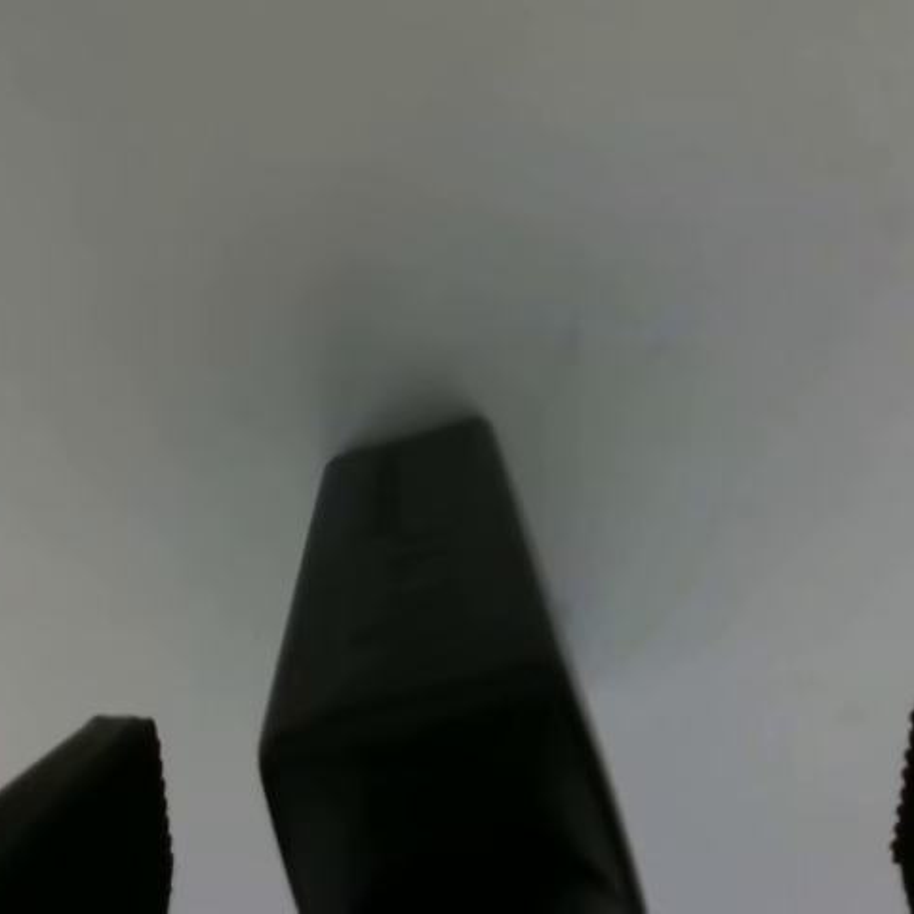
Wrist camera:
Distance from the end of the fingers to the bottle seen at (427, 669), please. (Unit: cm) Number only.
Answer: 1.5
